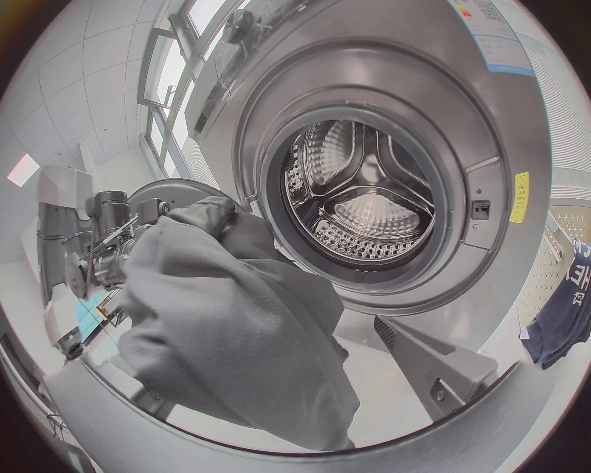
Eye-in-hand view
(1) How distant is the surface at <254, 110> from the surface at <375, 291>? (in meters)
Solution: 0.365 m.
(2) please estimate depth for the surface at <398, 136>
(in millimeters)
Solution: 127 mm.
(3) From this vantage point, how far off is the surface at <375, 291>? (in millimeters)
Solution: 265 mm.
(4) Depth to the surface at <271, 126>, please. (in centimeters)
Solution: 20.9 cm.
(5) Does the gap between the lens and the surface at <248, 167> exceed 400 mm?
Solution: No.
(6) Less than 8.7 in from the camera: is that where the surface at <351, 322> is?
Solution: No.
